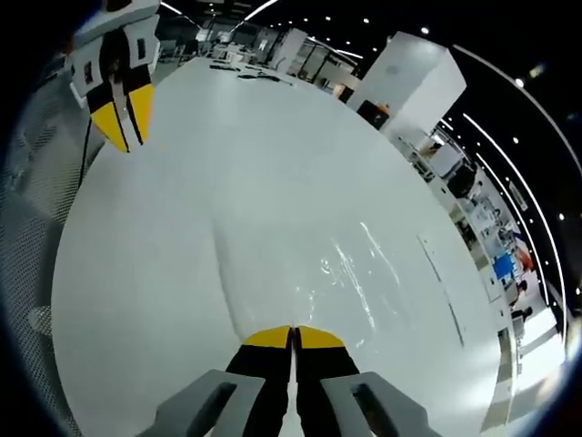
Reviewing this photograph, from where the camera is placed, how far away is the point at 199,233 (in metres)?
0.161

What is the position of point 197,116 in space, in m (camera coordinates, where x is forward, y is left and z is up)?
(0.272, 0.171, 0.214)

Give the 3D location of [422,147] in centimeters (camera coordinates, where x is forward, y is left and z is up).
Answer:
(176.1, -158.6, 105.0)

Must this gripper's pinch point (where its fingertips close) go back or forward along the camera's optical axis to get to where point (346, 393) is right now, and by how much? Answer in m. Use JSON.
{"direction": "back", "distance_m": 0.083}

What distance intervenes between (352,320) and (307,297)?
5.6 cm

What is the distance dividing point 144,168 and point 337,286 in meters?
0.259

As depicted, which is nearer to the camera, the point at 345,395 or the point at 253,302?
the point at 345,395

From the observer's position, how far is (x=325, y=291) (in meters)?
0.184

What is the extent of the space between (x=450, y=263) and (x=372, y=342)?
1.425 ft

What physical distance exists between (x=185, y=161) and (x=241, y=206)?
0.099m

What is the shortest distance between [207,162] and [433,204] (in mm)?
829

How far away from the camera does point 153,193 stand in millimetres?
157

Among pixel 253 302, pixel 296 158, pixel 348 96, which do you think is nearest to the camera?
pixel 253 302

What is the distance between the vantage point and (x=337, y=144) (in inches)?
18.10

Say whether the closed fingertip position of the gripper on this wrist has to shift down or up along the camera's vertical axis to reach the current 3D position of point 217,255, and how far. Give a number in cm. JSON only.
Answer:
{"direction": "up", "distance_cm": 3.7}

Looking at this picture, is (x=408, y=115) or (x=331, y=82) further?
(x=331, y=82)

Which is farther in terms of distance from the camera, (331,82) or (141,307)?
(331,82)

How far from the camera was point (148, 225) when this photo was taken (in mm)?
139

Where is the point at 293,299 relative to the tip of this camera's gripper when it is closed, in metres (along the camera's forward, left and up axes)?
(0.037, 0.010, -0.002)

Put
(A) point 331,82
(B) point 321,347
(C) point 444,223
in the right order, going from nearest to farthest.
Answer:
(B) point 321,347
(C) point 444,223
(A) point 331,82

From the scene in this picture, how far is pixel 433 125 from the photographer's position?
1919 millimetres

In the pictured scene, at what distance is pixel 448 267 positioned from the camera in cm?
38.2

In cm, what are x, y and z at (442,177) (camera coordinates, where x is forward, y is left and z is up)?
(161.5, -171.2, 65.1)

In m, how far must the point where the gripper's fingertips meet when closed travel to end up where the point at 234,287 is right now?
0.063

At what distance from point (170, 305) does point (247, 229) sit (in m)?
0.103

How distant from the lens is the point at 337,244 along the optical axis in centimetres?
23.2

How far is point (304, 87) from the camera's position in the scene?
0.960 m
